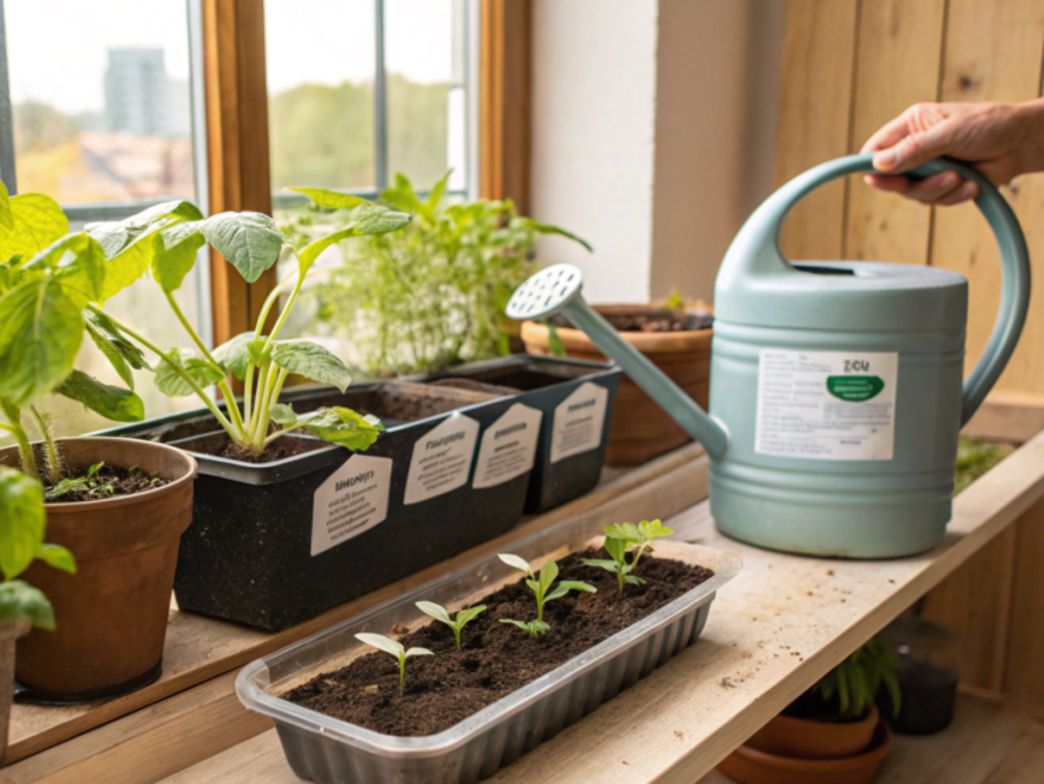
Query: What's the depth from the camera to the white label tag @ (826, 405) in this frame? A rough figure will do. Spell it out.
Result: One hundred centimetres
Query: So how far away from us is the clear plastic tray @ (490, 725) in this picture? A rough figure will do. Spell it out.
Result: Seventy-one centimetres
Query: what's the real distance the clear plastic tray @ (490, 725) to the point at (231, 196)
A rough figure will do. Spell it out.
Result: Fifty-eight centimetres
